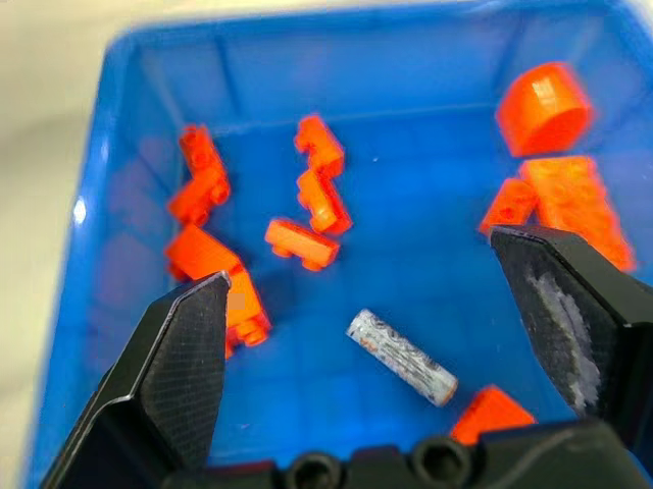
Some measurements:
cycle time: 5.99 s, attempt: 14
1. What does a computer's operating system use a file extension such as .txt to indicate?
The type of file
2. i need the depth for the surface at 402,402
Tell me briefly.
Maybe 16.6 centimetres.
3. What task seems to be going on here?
Picking items out of a bin
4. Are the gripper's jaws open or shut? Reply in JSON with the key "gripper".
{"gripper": "open"}
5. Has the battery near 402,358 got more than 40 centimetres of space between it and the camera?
No.
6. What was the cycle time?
5.99 s
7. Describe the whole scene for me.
A blue plastic bin sits on a pale surface, with bright orange-red toy bricks scattered inside it. A worn, silvery cylinder lies among them near the middle. Two black gripper jaws reach in from the left and right.
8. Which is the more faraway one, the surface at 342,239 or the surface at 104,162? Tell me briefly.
Looks like the surface at 342,239.
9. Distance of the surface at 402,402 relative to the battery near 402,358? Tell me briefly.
Around 1.8 centimetres, point to point.
